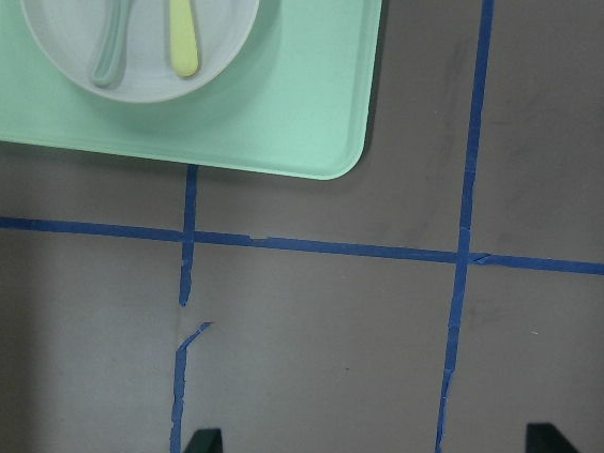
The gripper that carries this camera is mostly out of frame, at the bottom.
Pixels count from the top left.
how far the plate @ (66,27) from gripper fingers
In centimeters, please. Round it. 44 cm
